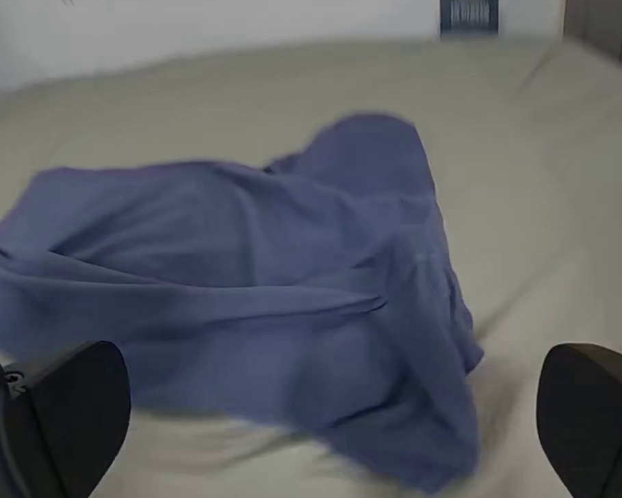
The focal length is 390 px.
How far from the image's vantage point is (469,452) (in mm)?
234

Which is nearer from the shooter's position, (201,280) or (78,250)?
(201,280)

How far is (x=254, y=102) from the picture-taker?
670 mm

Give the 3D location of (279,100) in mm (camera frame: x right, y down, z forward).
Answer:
(-59, -265, 662)

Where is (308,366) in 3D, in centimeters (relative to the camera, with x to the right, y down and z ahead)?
(-0.3, 9.7, 31.3)

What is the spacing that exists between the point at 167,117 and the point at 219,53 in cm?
39.3

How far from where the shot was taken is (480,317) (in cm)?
31.7

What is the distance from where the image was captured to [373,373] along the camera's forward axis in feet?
0.98

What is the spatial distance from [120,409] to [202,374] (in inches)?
9.50

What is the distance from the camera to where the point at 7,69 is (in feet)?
3.76

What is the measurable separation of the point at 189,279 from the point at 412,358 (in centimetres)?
22.9

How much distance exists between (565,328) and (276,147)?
1.423 ft

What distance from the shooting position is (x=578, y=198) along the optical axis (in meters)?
0.38

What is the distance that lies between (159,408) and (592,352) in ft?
1.03

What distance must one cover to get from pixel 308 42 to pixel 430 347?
0.89 metres

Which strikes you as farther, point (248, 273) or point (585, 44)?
point (585, 44)

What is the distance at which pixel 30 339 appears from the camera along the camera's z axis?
0.33m

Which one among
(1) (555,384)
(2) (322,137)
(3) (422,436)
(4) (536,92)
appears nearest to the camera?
(1) (555,384)

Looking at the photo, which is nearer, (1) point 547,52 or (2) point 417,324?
(2) point 417,324

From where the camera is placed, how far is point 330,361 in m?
0.31

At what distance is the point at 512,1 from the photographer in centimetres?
83.8

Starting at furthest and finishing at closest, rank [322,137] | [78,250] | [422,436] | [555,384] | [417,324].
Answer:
[322,137], [78,250], [417,324], [422,436], [555,384]

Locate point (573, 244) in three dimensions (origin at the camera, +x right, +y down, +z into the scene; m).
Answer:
(0.266, 0.007, 0.341)
